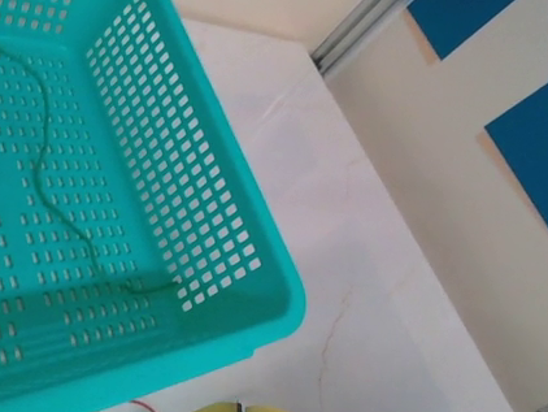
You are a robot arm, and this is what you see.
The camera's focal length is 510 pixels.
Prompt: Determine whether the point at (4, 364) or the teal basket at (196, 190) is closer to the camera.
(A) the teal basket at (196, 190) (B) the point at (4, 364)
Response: B

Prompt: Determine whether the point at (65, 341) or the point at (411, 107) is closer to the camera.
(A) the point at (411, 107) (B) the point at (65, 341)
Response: B

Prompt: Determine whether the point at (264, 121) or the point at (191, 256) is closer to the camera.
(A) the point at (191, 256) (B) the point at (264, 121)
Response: A

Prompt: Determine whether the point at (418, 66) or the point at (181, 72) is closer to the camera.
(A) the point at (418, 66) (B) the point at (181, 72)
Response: B

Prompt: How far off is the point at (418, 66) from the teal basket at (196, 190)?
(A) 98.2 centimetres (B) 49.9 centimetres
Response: B

